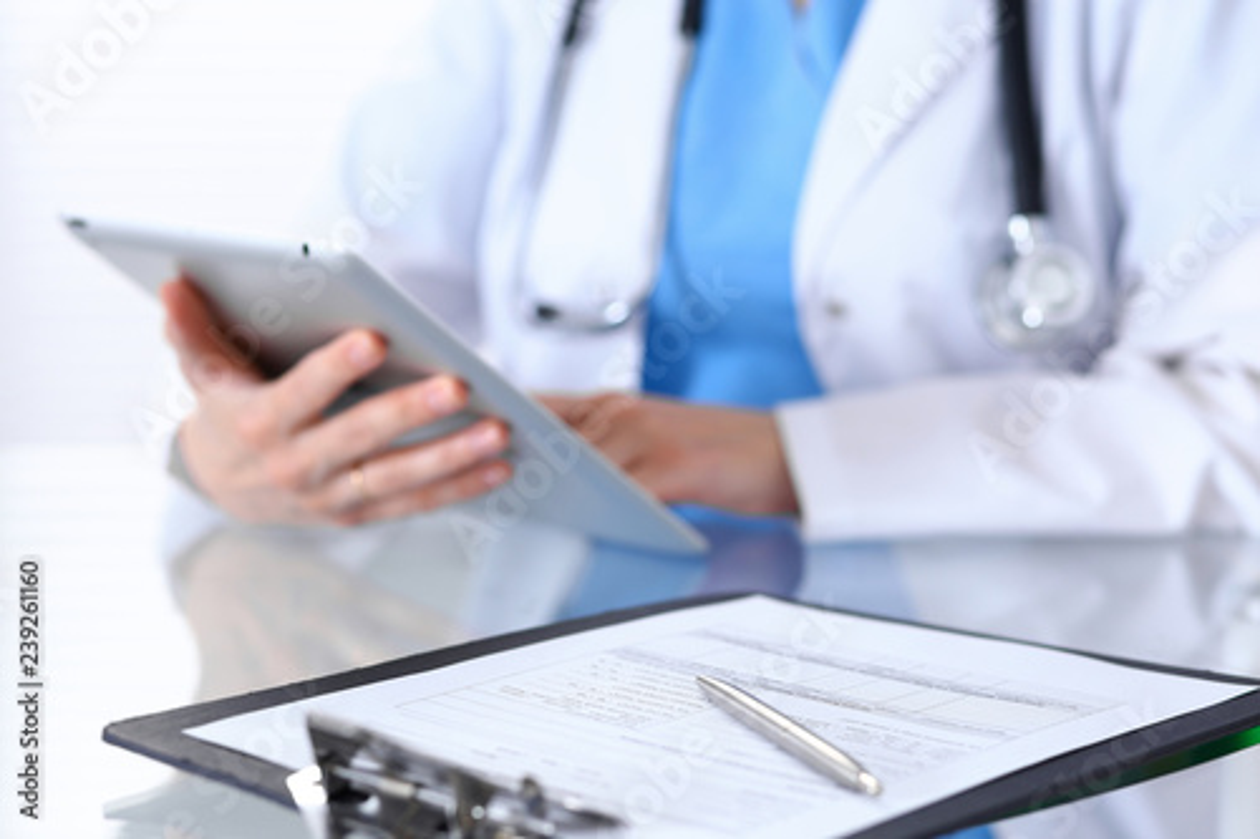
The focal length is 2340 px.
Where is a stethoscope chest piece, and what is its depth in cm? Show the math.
Location: (1034, 291)
Edges: (1019, 351), (1042, 222)
Size in pixels = sqrt((1042 - 1019)^2 + (351 - 222)^2) = 131 px
True size: about 6.0 cm
Depth = focal length * true size / size in pixels = 2340 * 6.0 / 131 = 107.2 cm
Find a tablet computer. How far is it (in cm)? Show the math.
Location: (351, 298)
Edges: (64, 217), (704, 545)
Size in pixels = sqrt((704 - 64)^2 + (545 - 217)^2) = 719 px
True size: about 26.8 cm
Depth = focal length * true size / size in pixels = 2340 * 26.8 / 719 = 87.2 cm
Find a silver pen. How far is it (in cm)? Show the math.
Location: (790, 736)
Edges: (696, 676), (878, 792)
Size in pixels = sqrt((878 - 696)^2 + (792 - 676)^2) = 216 px
True size: about 5.7 cm
Depth = focal length * true size / size in pixels = 2340 * 5.7 / 216 = 61.8 cm
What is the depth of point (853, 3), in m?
1.165
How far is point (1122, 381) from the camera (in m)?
0.999
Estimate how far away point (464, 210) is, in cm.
126.9
